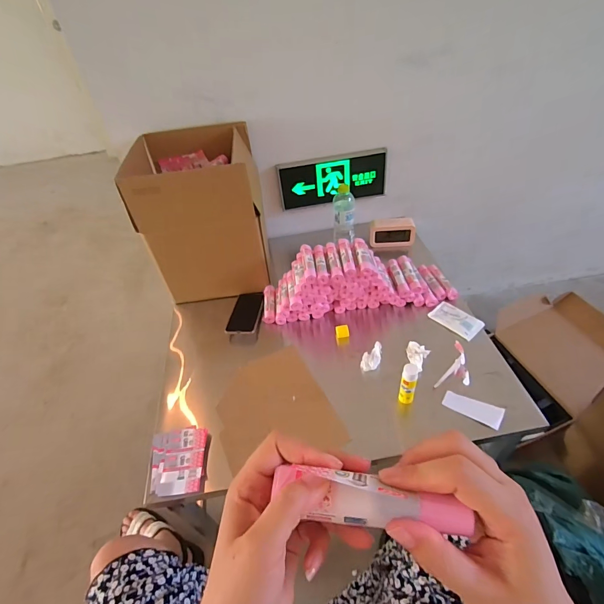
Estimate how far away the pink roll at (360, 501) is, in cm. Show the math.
Edge pixels: (272, 488), (474, 514)
Real span ≈ 12.4 cm
Apparent span = sqrt((474 - 272)^2 + (514 - 488)^2) = 204 px
Focal length ≈ 350 px
Depth = focal length * real span / apparent span = 350 * 12.4 / 204 = 21.3 cm
